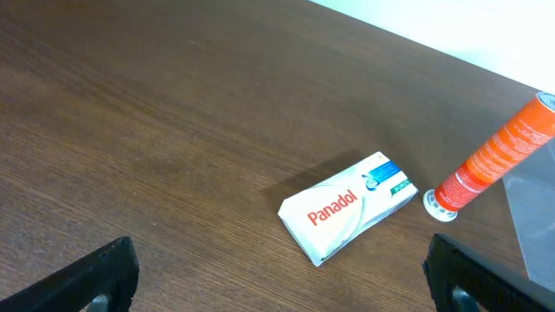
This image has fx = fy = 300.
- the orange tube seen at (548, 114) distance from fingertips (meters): 0.210
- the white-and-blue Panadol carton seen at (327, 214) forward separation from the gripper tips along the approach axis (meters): 0.113
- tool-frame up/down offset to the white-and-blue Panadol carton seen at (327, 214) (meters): down 0.076
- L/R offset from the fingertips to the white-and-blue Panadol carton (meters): right 0.034
